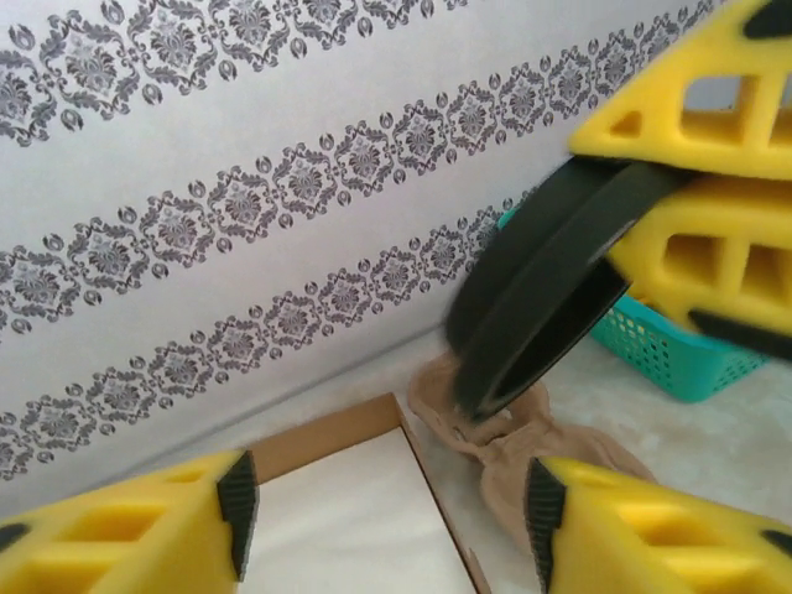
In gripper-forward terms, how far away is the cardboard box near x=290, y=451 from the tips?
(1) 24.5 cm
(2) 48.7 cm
1

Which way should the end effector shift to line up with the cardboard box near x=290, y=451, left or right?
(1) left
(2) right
1

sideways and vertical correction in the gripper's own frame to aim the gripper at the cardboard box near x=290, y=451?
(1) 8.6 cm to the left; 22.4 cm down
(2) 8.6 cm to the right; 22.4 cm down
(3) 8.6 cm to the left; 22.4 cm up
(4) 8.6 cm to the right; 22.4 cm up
1

